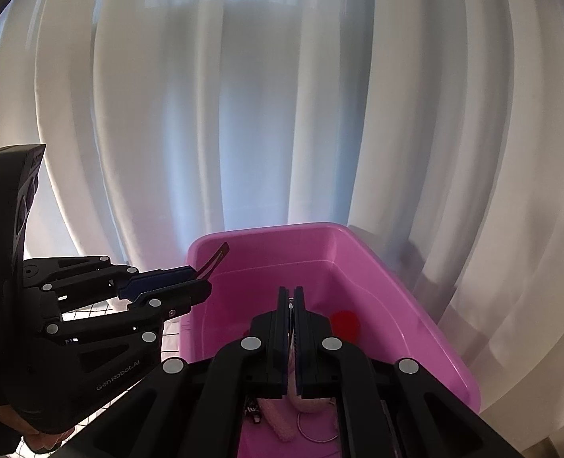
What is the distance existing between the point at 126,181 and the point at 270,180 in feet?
0.712

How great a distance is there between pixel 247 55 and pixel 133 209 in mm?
275

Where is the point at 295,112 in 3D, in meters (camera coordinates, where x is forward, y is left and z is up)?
(0.308, -0.018, 0.161)

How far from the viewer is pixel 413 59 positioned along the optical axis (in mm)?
250

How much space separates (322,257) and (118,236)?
1.015 ft

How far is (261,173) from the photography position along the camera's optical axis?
13.96 inches

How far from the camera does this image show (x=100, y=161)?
0.829ft

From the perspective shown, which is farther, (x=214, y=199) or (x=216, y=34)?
(x=214, y=199)

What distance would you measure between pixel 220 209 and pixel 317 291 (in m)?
0.198

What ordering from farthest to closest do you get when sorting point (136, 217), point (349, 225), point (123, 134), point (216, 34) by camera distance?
point (349, 225) > point (136, 217) > point (123, 134) > point (216, 34)

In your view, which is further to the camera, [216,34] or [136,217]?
[136,217]

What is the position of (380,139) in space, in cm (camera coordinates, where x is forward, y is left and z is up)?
(31.6, -14.2, 13.1)

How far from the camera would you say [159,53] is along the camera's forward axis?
0.784 feet

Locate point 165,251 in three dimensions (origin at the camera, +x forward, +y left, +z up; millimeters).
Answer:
(358, 185, -34)

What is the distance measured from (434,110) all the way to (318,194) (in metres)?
0.229

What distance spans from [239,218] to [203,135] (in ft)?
0.479

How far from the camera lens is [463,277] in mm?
277

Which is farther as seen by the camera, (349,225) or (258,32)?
(349,225)

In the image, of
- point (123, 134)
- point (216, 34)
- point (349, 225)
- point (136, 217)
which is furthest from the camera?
point (349, 225)

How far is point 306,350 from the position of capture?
0.259 feet

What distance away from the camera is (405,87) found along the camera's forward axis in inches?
10.88

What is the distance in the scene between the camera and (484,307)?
9.56 inches

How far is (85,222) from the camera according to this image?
10.00 inches
